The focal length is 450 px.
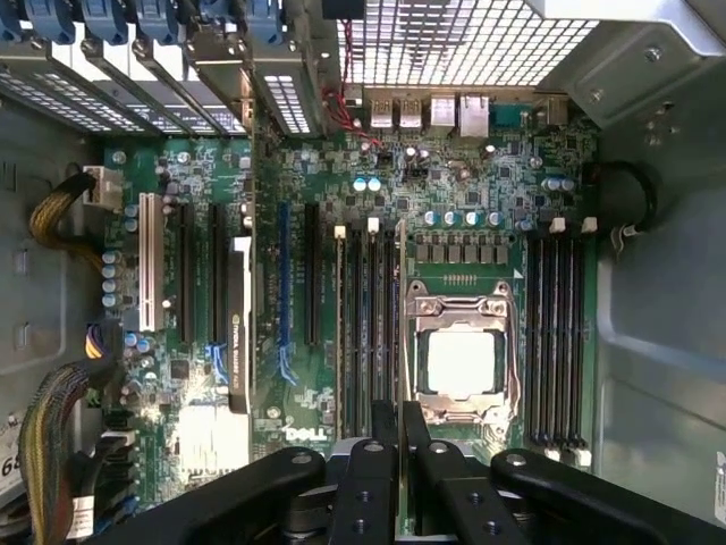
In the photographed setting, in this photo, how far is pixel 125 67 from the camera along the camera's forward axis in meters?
0.190

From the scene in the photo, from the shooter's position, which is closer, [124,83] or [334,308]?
[124,83]

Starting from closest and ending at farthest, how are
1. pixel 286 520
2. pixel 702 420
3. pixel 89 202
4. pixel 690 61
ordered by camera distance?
pixel 286 520 → pixel 690 61 → pixel 702 420 → pixel 89 202

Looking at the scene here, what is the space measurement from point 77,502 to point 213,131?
0.732 ft

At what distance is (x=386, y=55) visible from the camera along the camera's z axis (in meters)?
0.212

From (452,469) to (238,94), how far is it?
0.632ft

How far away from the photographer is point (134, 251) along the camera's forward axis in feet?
0.938

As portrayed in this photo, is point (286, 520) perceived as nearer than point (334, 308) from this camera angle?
Yes

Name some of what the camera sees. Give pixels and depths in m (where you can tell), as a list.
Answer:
- ram (401,318)
- socket (461,361): 0.286 m

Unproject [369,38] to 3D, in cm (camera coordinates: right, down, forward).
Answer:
(0.3, -10.6, 19.5)

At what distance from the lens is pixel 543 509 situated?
0.094 meters

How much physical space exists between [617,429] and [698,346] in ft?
0.287

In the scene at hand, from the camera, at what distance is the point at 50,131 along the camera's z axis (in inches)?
9.72

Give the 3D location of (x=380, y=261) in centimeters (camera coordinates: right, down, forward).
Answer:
(1.2, -1.0, 28.6)

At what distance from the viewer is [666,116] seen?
0.698 feet

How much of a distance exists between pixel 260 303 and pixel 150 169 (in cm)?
13.2

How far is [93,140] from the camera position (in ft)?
0.922

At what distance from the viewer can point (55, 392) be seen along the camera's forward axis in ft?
0.687
